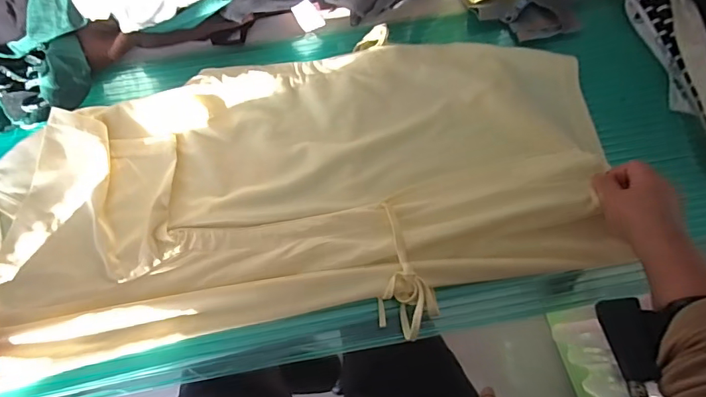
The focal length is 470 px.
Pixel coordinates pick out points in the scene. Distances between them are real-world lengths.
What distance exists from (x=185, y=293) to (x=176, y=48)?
1.134 ft

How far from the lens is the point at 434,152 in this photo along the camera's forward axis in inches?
23.22

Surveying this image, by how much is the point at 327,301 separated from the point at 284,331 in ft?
0.20

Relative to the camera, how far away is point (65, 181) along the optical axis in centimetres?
52.6

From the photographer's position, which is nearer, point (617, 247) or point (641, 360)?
point (641, 360)

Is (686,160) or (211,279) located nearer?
(211,279)

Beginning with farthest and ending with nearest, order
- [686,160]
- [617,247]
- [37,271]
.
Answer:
[686,160], [617,247], [37,271]

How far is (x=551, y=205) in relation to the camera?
0.57 metres

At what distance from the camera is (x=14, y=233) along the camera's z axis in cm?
49.6

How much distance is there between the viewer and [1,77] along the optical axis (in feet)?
1.79

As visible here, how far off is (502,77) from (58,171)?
22.14 inches

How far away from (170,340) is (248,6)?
15.47 inches

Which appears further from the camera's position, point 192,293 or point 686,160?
point 686,160

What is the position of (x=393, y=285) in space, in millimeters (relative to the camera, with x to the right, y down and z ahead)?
(40, 93, 504)

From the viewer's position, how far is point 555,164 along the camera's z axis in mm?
582

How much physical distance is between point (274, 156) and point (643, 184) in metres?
0.39

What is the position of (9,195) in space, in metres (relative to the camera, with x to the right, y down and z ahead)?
(-0.405, -0.003, 0.505)

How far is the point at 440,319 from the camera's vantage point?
2.158 feet

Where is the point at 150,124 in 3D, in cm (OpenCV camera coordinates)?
(-25.2, -9.2, 55.3)

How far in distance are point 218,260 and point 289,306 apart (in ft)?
0.31

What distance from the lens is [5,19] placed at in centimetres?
51.1

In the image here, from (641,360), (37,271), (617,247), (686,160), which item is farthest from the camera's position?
(686,160)

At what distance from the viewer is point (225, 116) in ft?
1.85
